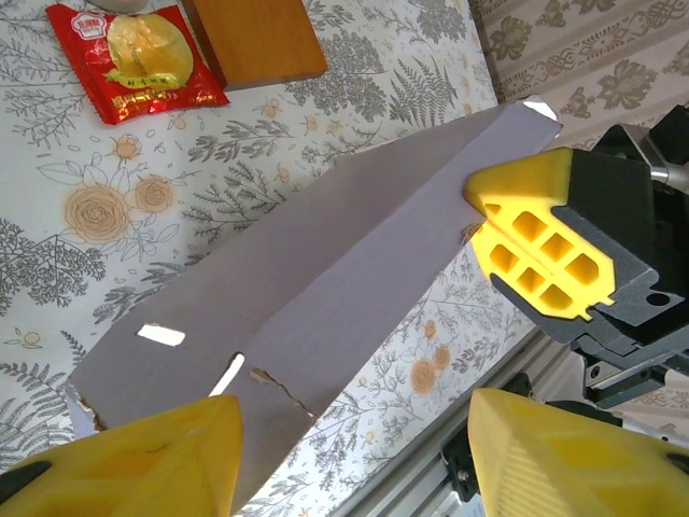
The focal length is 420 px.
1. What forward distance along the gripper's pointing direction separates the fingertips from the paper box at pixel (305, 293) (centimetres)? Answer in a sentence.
The forward offset of the paper box at pixel (305, 293) from the gripper's fingertips along the approach axis is 3.6 centimeters.
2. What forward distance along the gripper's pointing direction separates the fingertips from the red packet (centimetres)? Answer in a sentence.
The forward offset of the red packet from the gripper's fingertips along the approach axis is 27.3 centimeters.
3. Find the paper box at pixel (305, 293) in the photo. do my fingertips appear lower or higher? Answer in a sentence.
The fingertips are lower in the photo.
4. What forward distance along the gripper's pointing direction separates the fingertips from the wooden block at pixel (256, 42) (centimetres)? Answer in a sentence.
The forward offset of the wooden block at pixel (256, 42) from the gripper's fingertips along the approach axis is 35.4 centimeters.
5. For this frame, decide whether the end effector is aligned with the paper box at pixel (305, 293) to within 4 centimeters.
Yes
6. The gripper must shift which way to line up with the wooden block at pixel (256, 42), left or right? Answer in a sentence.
The wooden block at pixel (256, 42) lies to the gripper's left.
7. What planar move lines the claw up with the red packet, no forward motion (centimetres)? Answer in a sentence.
Pointing the fingers straight at the red packet calls for a shift of 16.1 centimeters left and 6.7 centimeters up.
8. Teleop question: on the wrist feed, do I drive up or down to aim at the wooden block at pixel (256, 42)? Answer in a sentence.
In the gripper's camera frame, the direction toward the wooden block at pixel (256, 42) is up.
